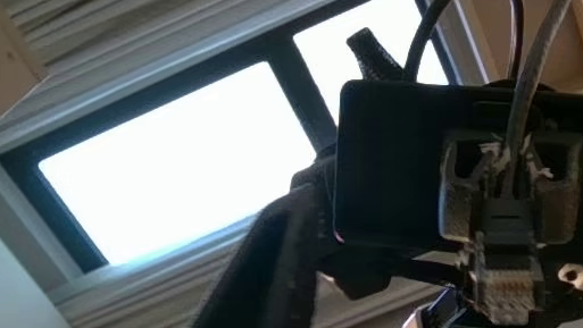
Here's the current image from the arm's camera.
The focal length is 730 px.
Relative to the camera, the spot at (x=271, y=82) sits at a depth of ten feet.
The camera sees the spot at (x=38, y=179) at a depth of ten feet.
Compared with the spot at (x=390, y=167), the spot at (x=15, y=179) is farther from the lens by ten feet.
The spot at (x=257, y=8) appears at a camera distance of nine feet.
